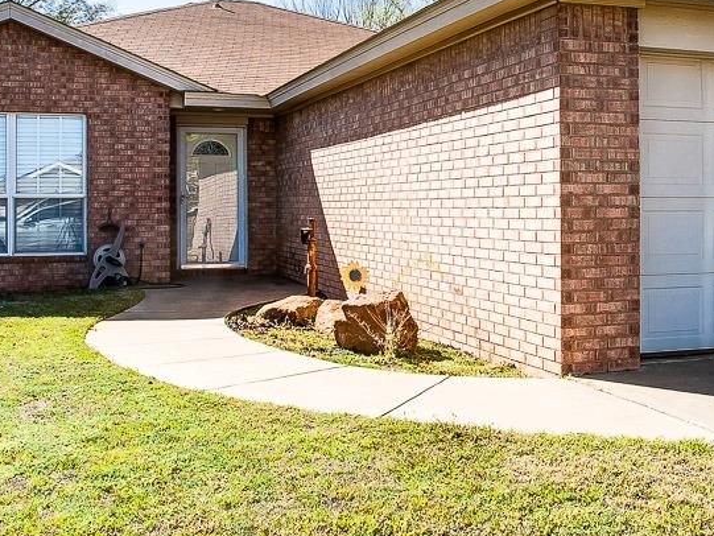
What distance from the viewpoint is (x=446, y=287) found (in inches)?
318

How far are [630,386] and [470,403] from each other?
113 cm

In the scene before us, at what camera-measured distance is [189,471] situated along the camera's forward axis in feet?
14.4

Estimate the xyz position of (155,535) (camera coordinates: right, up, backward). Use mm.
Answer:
(-746, -1002, -3640)

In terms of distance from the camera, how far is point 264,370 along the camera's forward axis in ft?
22.2

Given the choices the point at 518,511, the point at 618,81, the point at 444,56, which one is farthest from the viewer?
the point at 444,56

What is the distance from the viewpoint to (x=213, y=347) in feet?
25.3

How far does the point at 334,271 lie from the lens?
38.6 feet

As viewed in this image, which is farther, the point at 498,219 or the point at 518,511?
the point at 498,219

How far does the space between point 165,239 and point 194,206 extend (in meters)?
3.17

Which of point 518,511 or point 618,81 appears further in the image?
point 618,81

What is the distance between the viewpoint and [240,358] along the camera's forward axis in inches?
284

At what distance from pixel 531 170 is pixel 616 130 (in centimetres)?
68

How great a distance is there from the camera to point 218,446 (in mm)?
4780

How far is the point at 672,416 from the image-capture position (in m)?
5.08

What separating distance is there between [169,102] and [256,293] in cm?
316

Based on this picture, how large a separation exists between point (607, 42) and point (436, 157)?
248 centimetres

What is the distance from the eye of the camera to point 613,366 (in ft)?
20.6

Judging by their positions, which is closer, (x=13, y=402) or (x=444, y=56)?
(x=13, y=402)

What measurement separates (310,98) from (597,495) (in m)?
9.16

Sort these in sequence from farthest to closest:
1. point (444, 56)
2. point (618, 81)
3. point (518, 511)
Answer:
point (444, 56), point (618, 81), point (518, 511)

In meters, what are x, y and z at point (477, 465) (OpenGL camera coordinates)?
(0.60, -0.93, -4.34)

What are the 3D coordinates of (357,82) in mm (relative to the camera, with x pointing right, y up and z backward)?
(42, 2225, -10419)
